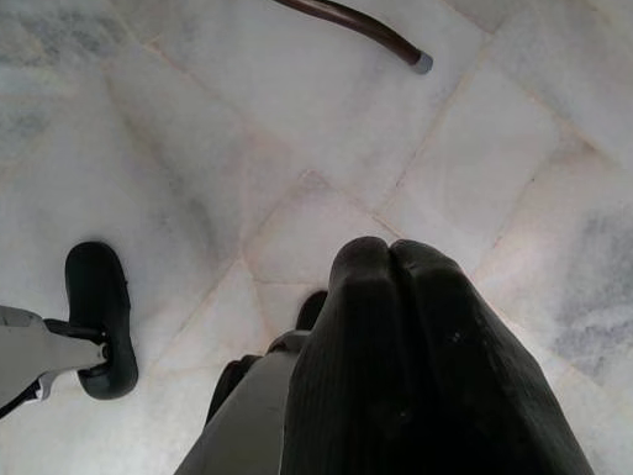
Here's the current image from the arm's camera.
From the camera's point of view, is the spot at (56, 32) more than 160 cm away?
nope
Depth of the spot at (78, 156) from the viewer?
65.3 cm
Please report the distance between the lens and the spot at (470, 123).
64.0 cm
What's the straight distance from the spot at (526, 174) over to the spot at (169, 115)?
47.2 cm
Find the distance between the spot at (169, 115) and the camera.
65.1 cm
